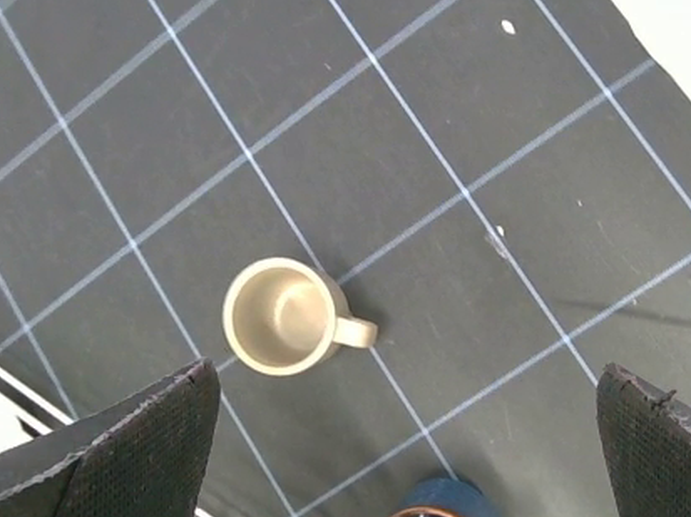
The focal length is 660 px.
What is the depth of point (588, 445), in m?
0.39
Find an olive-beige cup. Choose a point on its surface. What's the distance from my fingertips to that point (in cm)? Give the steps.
Where the fingertips would meet: at (405, 373), depth ≈ 14.9 cm
Olive-beige cup: at (286, 315), depth ≈ 42.1 cm
Ahead = object depth - fingertip depth = 42.1 - 14.9 = 27.2 cm
Right of the fingertips ≈ -8.1 cm
Down from the fingertips ≈ -0.4 cm
Distance = √(ahead² + right² + down²) = √(27.2² + (-8.1)² + (-0.4)²) = 28.4 cm
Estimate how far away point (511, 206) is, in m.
0.40
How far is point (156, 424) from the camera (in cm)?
11.1
